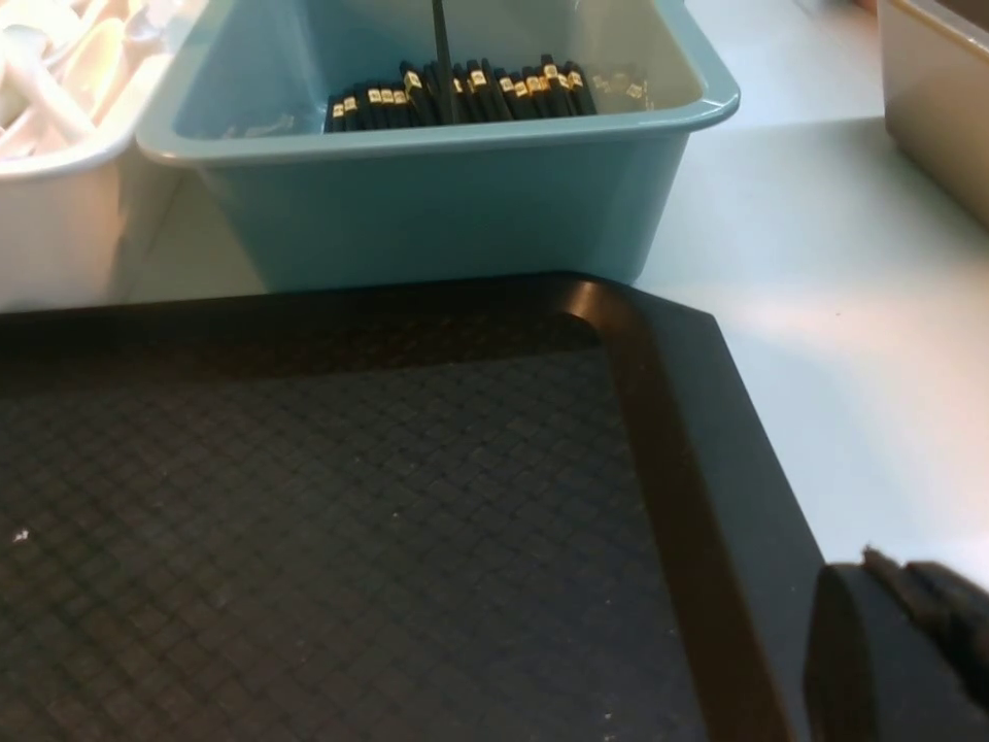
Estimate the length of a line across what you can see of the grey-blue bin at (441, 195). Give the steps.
Actual size ≈ 20.1 cm
Edge pixels: (140, 145), (685, 145)
Apparent size = 685 - 140 = 545 px
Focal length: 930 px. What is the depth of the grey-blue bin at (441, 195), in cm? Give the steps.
Depth = focal length × actual size / apparent size = 930 × 20.1 / 545 = 34.3 cm
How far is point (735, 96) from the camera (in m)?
0.352
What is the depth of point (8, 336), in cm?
38.1
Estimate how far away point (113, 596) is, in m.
0.283
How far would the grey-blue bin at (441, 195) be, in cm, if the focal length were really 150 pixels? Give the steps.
Depth = focal length × actual size / apparent size = 150 × 20.1 / 545 = 5.5 cm
